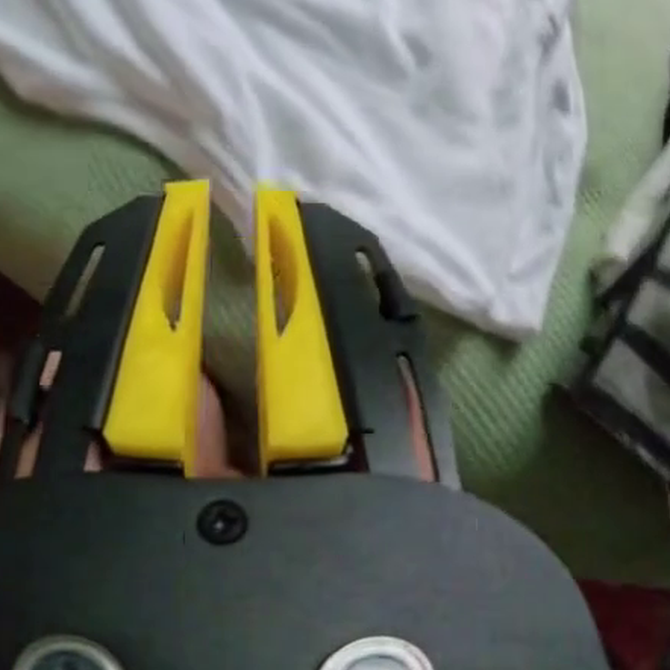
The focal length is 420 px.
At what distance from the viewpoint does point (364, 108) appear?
0.26 m

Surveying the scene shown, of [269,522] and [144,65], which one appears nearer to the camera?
[269,522]

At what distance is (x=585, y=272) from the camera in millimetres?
281

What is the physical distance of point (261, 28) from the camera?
0.833 feet

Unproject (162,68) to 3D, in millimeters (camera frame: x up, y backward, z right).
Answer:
(176, -229, -113)

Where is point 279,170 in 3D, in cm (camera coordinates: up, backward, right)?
(9.9, -24.3, -3.2)

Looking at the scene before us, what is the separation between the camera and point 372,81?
264mm

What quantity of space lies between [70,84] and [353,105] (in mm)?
208

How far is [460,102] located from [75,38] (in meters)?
0.29

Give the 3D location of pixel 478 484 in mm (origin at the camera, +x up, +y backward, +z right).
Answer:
(-96, -265, 91)

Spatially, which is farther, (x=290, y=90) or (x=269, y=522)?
(x=290, y=90)

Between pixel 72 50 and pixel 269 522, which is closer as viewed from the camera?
pixel 269 522

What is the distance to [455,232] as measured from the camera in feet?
0.86

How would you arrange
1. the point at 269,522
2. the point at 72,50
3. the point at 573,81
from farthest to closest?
the point at 573,81
the point at 72,50
the point at 269,522

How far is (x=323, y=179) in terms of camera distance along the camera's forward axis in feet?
0.80

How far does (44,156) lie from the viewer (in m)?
0.23

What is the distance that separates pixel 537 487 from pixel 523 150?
8.84 inches

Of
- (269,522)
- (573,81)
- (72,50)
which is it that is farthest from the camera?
(573,81)

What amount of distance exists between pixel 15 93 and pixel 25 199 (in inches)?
3.82

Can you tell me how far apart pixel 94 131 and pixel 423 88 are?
0.786ft

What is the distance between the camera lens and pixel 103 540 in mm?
48

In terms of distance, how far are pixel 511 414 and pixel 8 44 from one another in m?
0.45

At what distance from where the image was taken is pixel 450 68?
0.877 ft
